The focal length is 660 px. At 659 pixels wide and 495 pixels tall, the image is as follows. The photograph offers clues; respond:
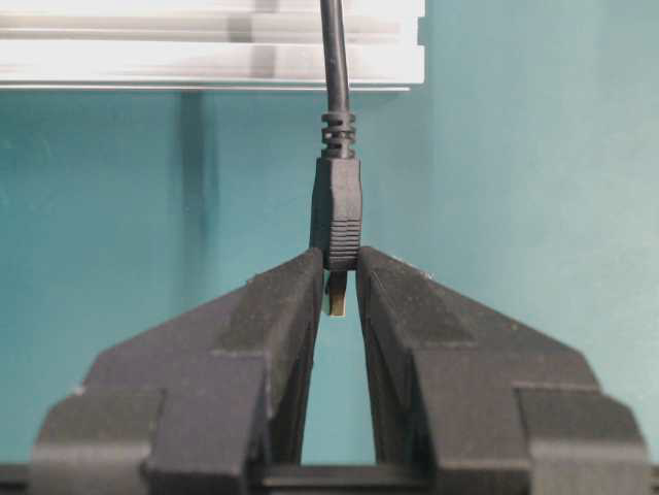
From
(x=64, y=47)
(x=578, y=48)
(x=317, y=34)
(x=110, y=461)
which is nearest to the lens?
(x=110, y=461)

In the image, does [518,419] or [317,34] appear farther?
[317,34]

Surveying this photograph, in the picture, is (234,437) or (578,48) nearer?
(234,437)

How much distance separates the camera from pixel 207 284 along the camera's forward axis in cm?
21.6

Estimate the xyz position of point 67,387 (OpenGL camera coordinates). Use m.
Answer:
(-0.082, -0.047, -0.215)

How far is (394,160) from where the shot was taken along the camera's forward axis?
21.7cm

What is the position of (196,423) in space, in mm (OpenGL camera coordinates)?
(-13, -18, -67)

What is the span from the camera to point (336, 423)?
226 mm

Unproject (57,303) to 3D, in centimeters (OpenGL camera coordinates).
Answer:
(-8.5, -1.9, -21.1)

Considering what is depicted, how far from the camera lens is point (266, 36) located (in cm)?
19.7

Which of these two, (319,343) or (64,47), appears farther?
(319,343)

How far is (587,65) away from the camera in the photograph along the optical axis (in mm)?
220

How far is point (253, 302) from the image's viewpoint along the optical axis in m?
0.103

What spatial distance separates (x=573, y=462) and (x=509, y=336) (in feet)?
0.077

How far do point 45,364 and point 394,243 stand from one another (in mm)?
121

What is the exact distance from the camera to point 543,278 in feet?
0.746

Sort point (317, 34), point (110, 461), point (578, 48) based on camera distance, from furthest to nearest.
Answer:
point (578, 48) → point (317, 34) → point (110, 461)

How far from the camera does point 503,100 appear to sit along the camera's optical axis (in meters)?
0.218

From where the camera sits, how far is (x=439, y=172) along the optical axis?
0.718 ft

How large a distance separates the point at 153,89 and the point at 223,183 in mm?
36

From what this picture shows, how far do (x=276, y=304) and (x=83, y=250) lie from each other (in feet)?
0.421

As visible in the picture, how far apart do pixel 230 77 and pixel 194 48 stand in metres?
0.012

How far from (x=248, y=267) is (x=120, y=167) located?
0.170 feet
